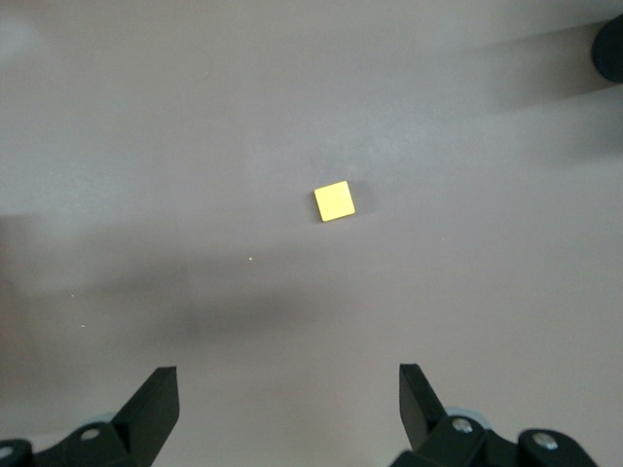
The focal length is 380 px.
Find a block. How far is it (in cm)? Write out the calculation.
Pixel: (334, 202)
Endpoints: (317, 206), (351, 196)
Size in pixels = sqrt((351 - 317)^2 + (206 - 196)^2) = 35 px
True size: about 5.4 cm
Distance = focal length * true size / size in pixels = 380 * 5.4 / 35 = 58.6 cm
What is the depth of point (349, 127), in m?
0.582
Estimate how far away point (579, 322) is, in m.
0.605
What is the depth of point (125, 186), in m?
0.606
